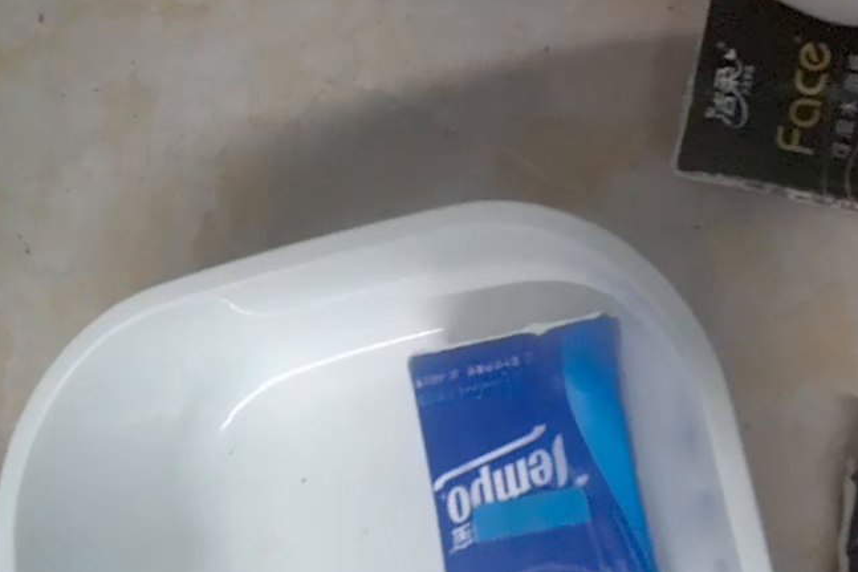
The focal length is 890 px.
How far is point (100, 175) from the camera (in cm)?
27.8
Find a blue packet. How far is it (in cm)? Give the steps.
Location: (552, 568)
Opposite edges: (436, 517), (636, 485)
Size in pixels = √((636 − 436)² + (517 − 485)²) = 203 px
Actual size ≈ 4.7 cm
Depth = focal length × actual size ÷ size in pixels = 890 × 4.7 ÷ 203 = 20.6 cm
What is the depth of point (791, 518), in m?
0.224
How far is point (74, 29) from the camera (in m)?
0.288
